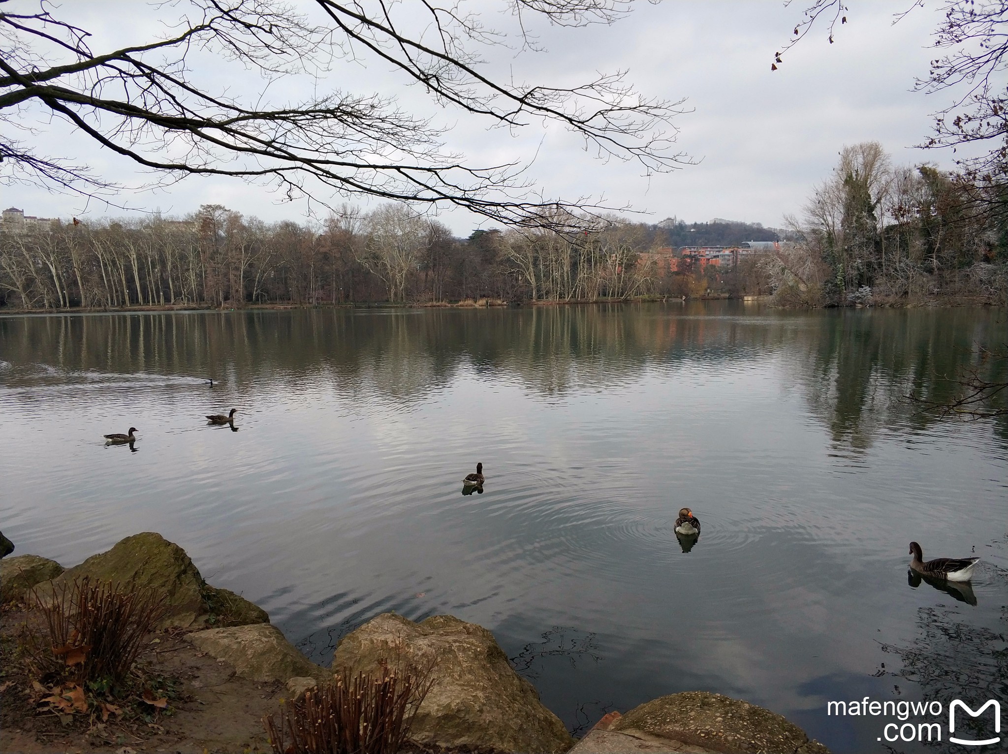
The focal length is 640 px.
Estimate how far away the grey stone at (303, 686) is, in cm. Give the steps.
Edges: (286, 691), (316, 679)
True span ≈ 21.1 cm
Span in pixels = √((316 - 286)² + (691 - 679)²) = 32 px
Depth = focal length · true span / span in pixels = 640 · 21.1 / 32 = 422.0 cm
